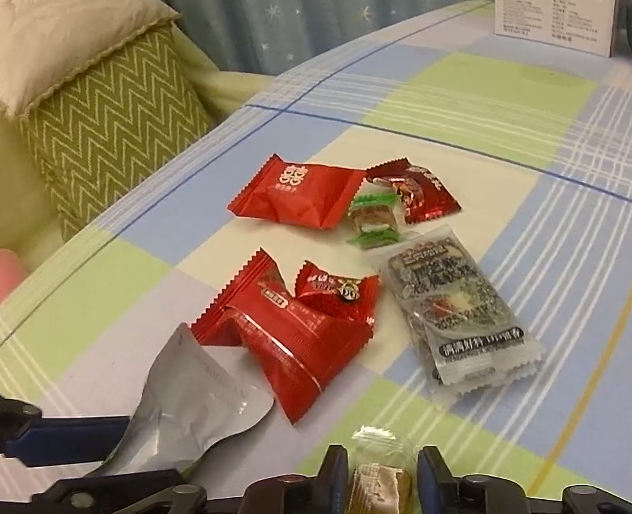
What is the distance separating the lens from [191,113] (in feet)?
3.352

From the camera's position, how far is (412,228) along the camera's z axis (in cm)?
25.6

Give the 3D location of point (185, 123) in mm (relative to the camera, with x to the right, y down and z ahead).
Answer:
(-288, -299, 1007)

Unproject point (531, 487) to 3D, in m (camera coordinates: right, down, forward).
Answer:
(0.075, 0.080, 0.142)

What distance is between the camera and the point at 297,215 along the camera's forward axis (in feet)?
0.867

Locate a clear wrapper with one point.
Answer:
(379,492)

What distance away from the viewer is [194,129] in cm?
102.2

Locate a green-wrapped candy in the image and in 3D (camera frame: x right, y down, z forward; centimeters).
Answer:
(374, 223), at (3.0, -1.7, 24.5)

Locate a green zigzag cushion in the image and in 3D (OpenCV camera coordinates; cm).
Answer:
[106, 111], at (-43.5, -31.4, 90.5)

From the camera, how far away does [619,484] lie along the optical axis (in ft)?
0.435

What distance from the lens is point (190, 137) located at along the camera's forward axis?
3.331 ft

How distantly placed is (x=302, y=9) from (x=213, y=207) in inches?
33.29

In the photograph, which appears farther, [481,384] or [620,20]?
[620,20]

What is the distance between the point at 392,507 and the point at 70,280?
262 mm

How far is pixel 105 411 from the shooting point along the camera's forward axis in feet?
0.693

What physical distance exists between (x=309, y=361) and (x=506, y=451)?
0.082 m

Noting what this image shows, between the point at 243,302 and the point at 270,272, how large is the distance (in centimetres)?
2.2

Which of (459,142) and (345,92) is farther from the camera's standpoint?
(345,92)

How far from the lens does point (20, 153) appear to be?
90.9 centimetres

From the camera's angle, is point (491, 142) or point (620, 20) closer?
point (491, 142)
